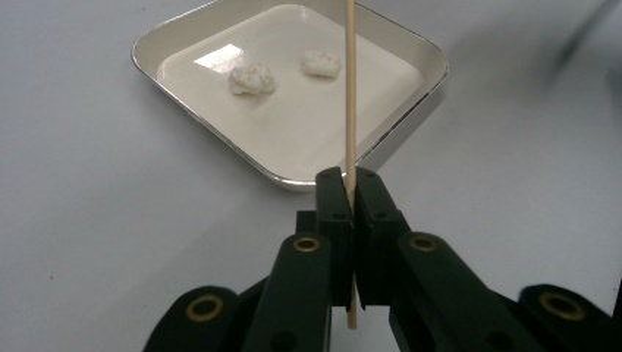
Operator: Quick one: depth of the point at x=260, y=236, in centimetres? Round it.
Robot: About 14 cm.
Operator: Checking: how far is the point at x=382, y=47 from my camera right now, in centimetres? Round it.
Robot: About 23 cm.
Operator: How much is the distance from the point at x=588, y=144 to the point at x=382, y=47, in centimetres? Round it.
Robot: About 15 cm.
Operator: Give me the range from the camera to the point at x=588, y=144. Answer in centimetres. Round it.
Robot: About 20 cm.
Operator: For this image, determine the depth of the point at x=446, y=113. Answer in centimetres. Round it.
Robot: About 20 cm.
Operator: I need the depth offset of the point at x=336, y=75 relative to the point at x=558, y=244, please. Answer in centimetres. Round it.
Robot: About 5 cm.
Operator: What is the true 3D distance from the point at x=260, y=236 to the point at x=336, y=75, in centimetres? Round it.
Robot: About 12 cm.
